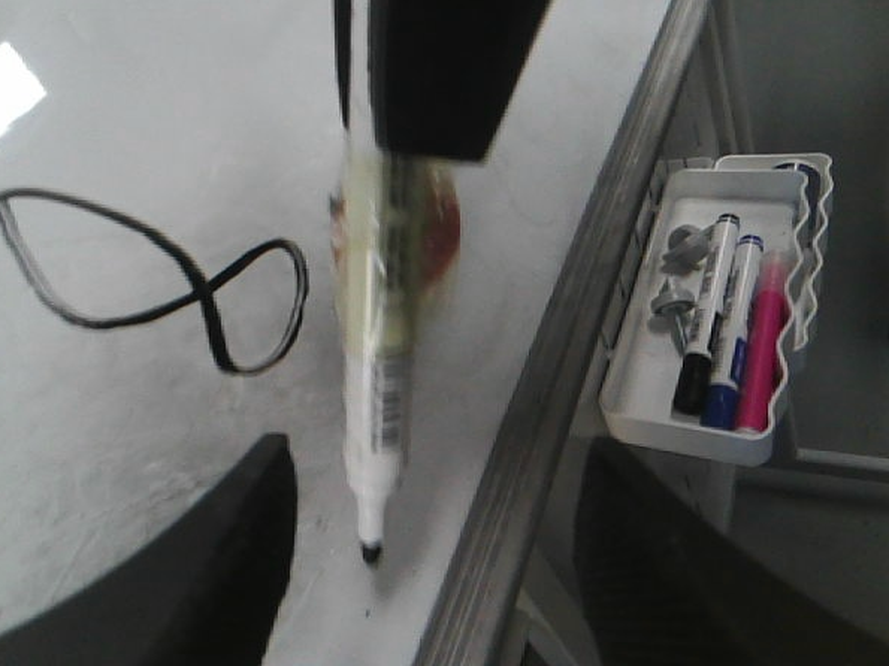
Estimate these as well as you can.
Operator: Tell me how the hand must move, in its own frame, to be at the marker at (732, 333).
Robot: 172 mm right, 105 mm down, 283 mm forward
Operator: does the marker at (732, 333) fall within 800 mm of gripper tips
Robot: yes
